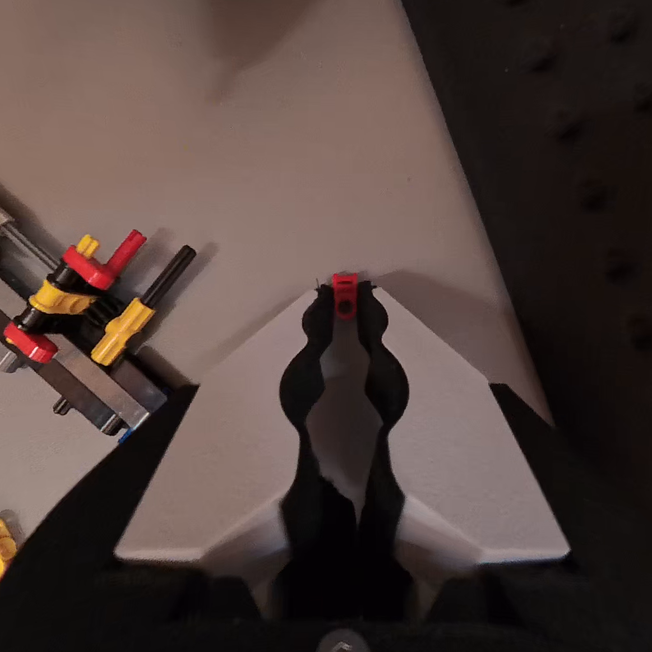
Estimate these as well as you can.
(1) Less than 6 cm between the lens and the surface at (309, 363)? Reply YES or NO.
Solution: NO
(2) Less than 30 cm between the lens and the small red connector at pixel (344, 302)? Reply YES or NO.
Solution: YES
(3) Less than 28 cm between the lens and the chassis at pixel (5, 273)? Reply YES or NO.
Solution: YES
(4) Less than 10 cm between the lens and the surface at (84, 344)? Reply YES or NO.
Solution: NO
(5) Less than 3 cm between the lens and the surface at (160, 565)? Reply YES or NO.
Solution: NO
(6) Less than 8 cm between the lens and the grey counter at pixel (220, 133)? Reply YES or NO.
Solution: NO
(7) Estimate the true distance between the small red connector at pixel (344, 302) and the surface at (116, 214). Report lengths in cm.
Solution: 8.4
